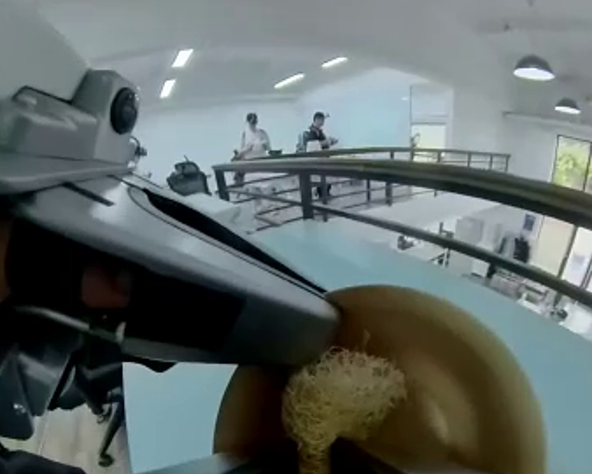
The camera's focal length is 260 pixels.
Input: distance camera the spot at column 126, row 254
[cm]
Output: 6 centimetres
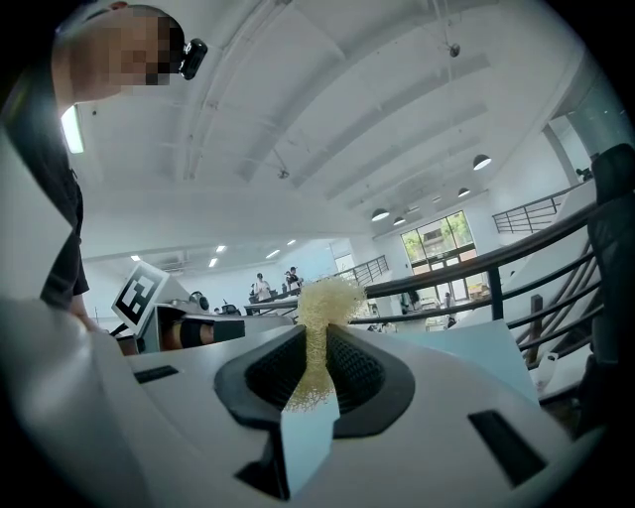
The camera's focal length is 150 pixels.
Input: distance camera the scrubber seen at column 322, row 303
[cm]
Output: 10 centimetres
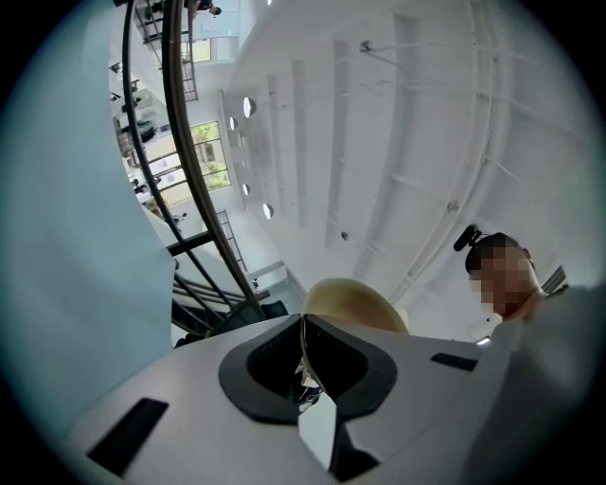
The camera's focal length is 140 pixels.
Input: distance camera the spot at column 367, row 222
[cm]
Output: 310 centimetres
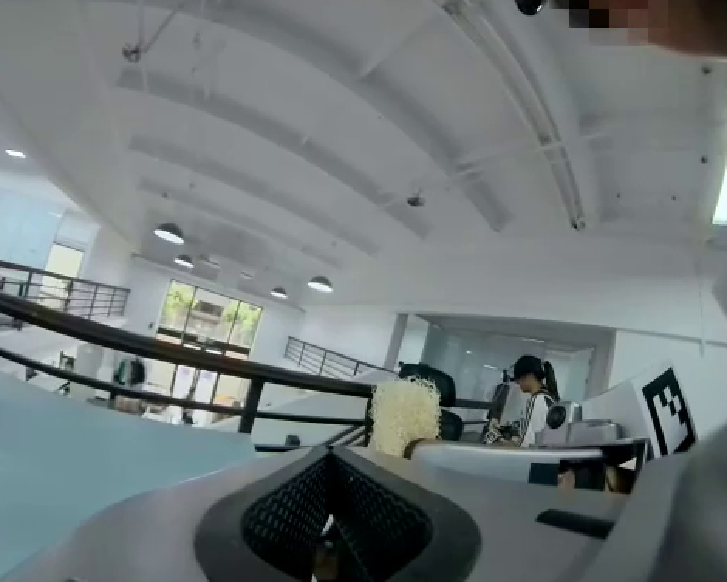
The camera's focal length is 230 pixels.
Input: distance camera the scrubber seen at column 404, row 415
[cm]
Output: 12 centimetres
